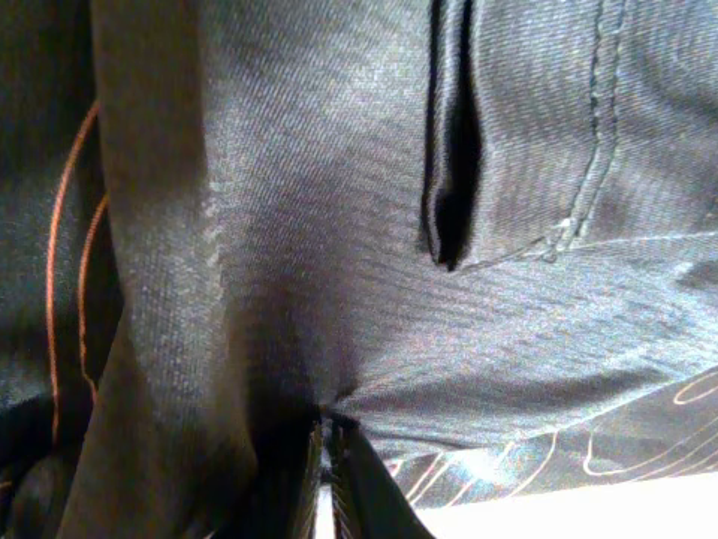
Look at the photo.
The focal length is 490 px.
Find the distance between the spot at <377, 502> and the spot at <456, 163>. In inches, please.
2.1 inches
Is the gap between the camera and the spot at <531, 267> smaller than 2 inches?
nope
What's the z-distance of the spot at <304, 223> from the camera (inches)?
3.1 inches
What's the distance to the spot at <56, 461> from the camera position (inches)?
3.2 inches
